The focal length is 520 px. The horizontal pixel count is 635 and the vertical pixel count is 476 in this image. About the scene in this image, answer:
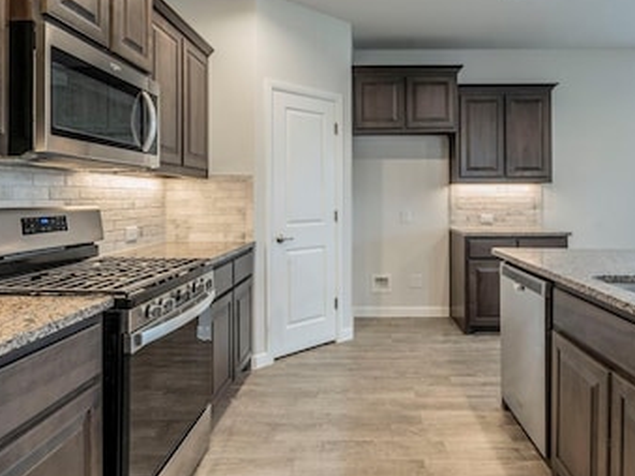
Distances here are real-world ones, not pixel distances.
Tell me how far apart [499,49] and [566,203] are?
5.68 ft

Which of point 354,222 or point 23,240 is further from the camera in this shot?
point 354,222

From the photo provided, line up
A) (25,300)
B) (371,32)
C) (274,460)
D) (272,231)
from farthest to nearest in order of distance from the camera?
(371,32) → (272,231) → (274,460) → (25,300)

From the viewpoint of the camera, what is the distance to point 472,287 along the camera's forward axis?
15.1 feet

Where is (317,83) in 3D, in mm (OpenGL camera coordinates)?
(13, 1257, -4202)

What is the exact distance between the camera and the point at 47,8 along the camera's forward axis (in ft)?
5.38

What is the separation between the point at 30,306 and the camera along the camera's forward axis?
151cm

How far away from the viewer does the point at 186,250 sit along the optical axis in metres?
3.12

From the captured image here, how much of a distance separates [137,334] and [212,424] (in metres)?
1.40

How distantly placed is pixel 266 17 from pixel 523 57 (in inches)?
112

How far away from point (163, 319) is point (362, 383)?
1.92 m

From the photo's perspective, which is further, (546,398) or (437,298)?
(437,298)

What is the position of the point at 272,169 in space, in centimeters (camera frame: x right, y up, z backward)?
(-32, 51, -389)

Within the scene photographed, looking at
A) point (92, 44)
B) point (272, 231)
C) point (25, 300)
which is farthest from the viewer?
point (272, 231)

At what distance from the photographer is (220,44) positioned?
383cm

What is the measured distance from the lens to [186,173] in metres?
3.28

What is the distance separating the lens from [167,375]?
197 centimetres

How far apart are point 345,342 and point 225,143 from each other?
6.25ft

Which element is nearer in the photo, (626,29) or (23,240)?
(23,240)

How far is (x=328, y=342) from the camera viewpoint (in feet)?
14.3

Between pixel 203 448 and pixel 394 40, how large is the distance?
399 cm

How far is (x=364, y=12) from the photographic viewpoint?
165 inches

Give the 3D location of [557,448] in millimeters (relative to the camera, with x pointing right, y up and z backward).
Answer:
(1002, -874, -2143)
